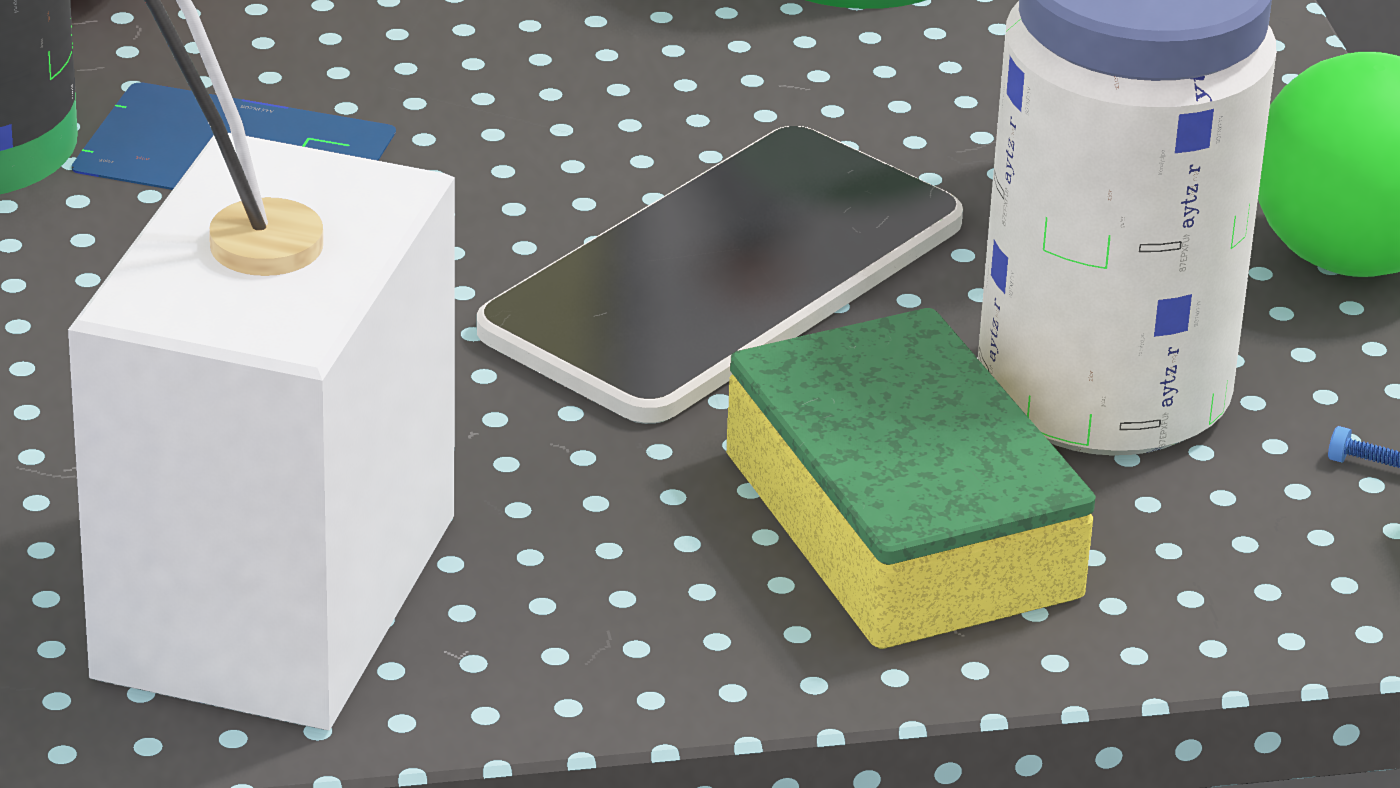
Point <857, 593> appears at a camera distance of 112.0 cm.
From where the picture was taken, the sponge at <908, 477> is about 112.4 cm away.
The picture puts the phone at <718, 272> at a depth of 124.7 cm.
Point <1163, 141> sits 112.9 cm from the camera.
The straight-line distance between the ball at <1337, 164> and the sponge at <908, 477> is 18.7 cm.
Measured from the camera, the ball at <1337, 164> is 123.1 cm away.
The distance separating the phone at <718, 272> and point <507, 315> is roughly 6.5 cm.
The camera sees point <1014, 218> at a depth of 116.4 cm.
